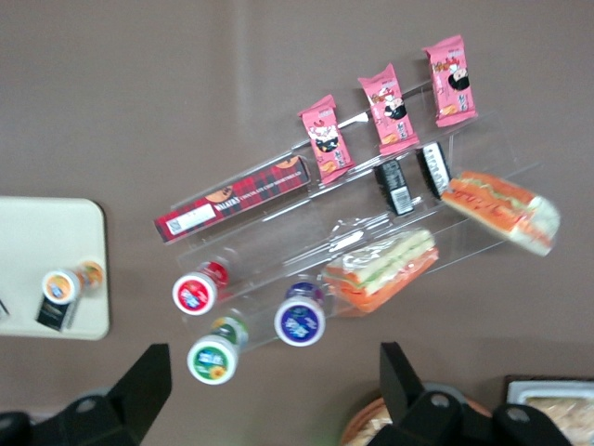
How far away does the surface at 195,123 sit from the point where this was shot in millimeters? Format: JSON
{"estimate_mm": 614}

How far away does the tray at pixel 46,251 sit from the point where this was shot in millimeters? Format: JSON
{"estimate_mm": 664}

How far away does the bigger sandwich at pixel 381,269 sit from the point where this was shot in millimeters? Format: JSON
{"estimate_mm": 385}

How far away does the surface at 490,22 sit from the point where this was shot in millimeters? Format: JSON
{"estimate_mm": 557}

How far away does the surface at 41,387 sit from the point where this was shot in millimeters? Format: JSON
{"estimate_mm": 706}

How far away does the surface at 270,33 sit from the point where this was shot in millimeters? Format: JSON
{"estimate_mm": 585}

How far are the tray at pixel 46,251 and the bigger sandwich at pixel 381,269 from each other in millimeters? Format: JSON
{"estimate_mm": 629}

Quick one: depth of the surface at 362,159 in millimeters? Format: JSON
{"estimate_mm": 598}

